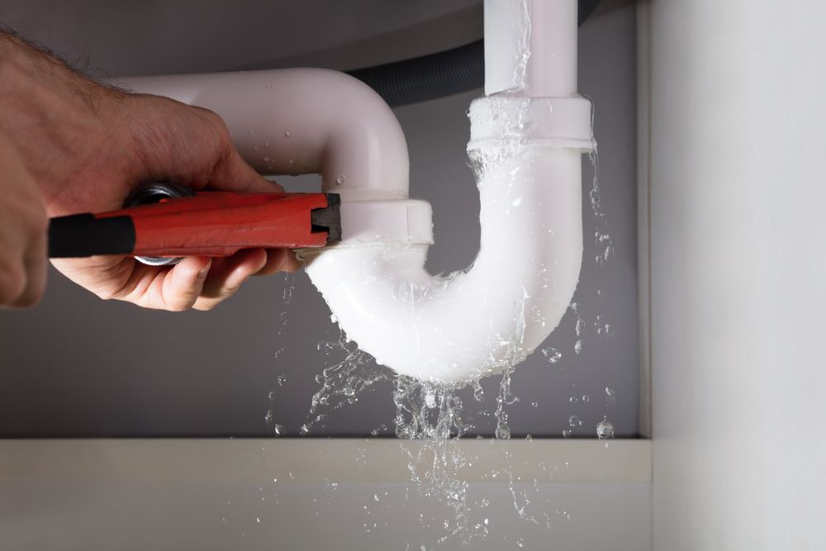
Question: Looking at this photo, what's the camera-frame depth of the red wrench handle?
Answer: 19.0 inches.

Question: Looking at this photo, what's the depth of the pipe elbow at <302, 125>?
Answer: 22.8 inches.

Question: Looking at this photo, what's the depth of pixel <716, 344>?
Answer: 26.4 inches.

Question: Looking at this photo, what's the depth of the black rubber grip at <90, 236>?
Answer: 17.0 inches.

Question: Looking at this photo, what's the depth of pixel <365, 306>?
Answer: 22.3 inches.

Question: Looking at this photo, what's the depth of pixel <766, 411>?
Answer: 23.7 inches.

